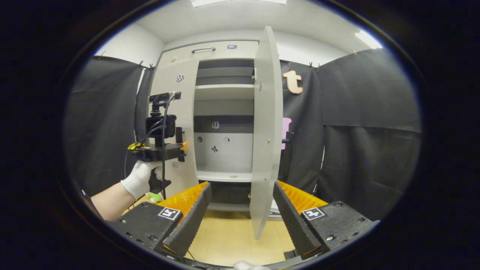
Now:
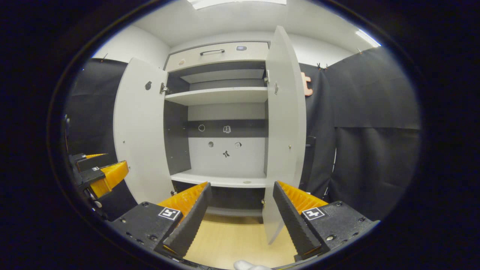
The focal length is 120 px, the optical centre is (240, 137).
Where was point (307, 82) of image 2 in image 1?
[298, 81]
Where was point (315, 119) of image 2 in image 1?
[304, 115]
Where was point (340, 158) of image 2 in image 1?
[328, 156]
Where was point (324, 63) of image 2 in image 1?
[317, 62]
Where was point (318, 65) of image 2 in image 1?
[310, 64]
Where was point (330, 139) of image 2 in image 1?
[318, 135]
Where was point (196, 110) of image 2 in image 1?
hidden
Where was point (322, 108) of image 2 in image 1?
[310, 106]
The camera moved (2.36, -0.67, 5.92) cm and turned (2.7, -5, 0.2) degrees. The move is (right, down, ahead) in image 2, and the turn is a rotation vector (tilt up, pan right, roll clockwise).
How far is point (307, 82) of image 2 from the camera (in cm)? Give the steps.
In image 1: (298, 81)
Lens distortion: too large to triangulate
Depth by eye ≈ 82.7 cm
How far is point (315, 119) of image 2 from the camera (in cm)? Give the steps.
In image 1: (304, 115)
Lens distortion: too large to triangulate
Depth by eye ≈ 85.9 cm
